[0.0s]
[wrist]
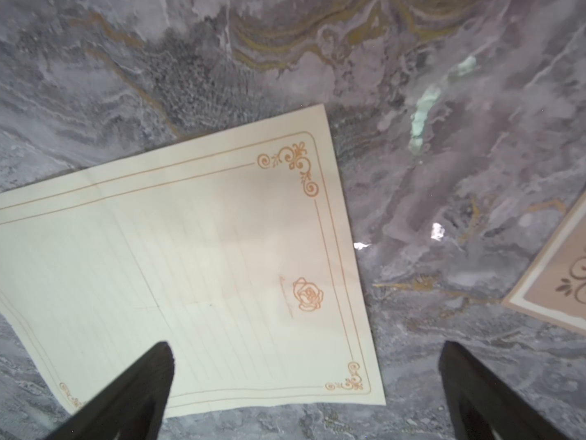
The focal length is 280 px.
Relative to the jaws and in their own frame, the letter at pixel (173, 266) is 6.4 centimetres left, 0.1 centimetres up and 4.4 centimetres forward.
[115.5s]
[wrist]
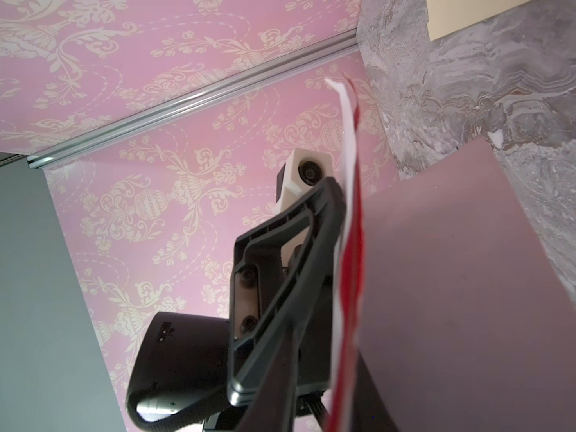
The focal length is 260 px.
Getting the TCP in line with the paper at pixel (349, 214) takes 1.1 centimetres right and 4.2 centimetres up.
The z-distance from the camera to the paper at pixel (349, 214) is 8.9 centimetres.
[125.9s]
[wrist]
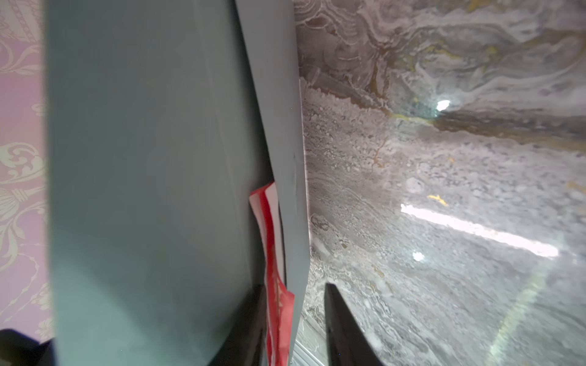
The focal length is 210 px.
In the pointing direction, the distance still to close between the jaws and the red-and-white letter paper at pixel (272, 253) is 0.9 centimetres.
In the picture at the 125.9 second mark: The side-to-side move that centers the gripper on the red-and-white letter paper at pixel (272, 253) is 1.0 centimetres left.
